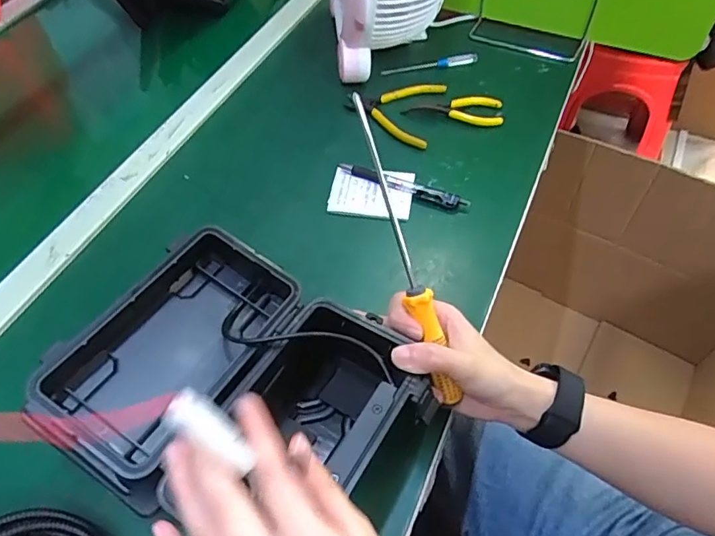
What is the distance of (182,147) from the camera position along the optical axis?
0.602 meters

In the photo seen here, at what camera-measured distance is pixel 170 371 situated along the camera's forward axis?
0.383 m

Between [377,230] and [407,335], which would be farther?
[377,230]

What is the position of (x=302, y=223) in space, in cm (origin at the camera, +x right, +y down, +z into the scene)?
(-5.9, -4.7, 55.1)

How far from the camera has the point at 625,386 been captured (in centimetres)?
114.0

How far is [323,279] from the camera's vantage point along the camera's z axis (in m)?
0.513

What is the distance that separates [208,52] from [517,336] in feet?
2.813

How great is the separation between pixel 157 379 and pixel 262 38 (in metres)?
0.527

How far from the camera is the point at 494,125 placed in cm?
61.0

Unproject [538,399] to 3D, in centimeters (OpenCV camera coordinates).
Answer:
(13.4, 9.7, 39.3)

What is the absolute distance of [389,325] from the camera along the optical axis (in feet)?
1.277

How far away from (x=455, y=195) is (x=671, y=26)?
39.7cm

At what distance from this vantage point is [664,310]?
108.8 centimetres

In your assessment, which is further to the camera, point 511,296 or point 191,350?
point 511,296

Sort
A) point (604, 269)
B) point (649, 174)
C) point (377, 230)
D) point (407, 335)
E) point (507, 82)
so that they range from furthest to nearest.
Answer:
point (604, 269) → point (649, 174) → point (507, 82) → point (377, 230) → point (407, 335)

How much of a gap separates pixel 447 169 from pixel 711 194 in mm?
550

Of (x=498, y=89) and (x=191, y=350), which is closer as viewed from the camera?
(x=191, y=350)

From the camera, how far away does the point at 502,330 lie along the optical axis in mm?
1188

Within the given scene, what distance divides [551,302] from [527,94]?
657 millimetres

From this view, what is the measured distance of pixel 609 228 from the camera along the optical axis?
101.4cm

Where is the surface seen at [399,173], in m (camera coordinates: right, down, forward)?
(0.046, -0.102, 0.567)

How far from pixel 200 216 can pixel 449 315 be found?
11.51 inches

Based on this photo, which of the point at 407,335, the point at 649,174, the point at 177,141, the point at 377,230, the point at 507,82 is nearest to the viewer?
the point at 407,335
